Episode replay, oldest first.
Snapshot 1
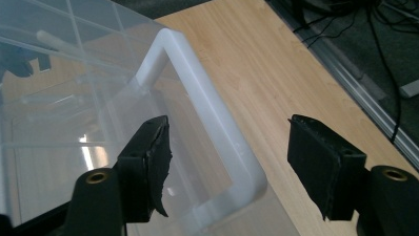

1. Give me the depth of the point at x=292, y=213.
It's about 0.343 m away.
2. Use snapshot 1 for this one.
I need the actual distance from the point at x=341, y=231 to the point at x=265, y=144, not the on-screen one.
0.165 m or so.
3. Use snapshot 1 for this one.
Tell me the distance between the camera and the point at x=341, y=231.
0.332 m from the camera.
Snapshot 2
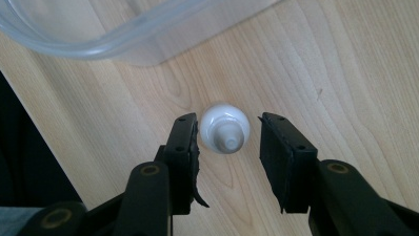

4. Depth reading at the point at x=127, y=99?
Looks like 0.184 m.
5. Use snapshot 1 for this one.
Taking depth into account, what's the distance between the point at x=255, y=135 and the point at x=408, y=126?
Around 1.148 m, point to point.
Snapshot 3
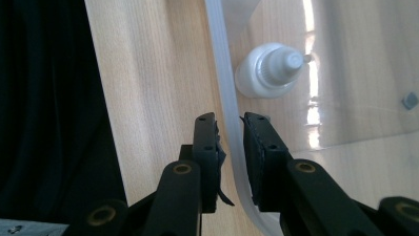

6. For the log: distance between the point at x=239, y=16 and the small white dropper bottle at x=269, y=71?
That's roughly 0.086 m.
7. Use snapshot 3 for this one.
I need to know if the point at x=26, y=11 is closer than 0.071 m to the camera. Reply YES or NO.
NO
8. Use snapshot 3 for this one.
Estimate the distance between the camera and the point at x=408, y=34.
It's roughly 0.174 m from the lens.
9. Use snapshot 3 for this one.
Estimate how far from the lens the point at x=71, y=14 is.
It's 0.190 m away.
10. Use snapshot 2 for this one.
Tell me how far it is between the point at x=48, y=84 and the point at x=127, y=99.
roughly 0.063 m
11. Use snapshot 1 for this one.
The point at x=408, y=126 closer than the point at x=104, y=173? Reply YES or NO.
NO
